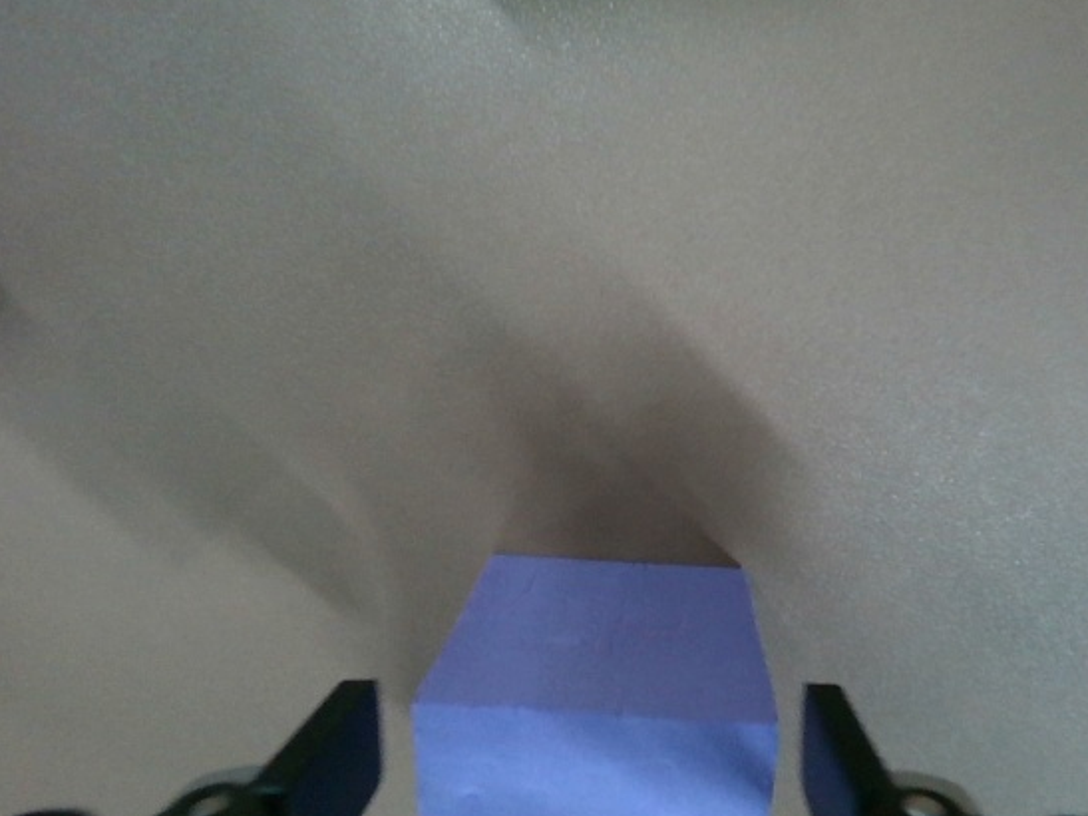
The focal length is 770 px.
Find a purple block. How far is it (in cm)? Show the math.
Position in the image: (595, 721)
Edge pixels: (414, 732), (776, 732)
Size in the image = 776 - 414 = 362 px
Real size: about 6.0 cm
Depth = focal length * real size / size in the image = 770 * 6.0 / 362 = 12.8 cm
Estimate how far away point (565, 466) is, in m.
0.175
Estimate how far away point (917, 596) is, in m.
0.180
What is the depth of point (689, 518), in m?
0.177
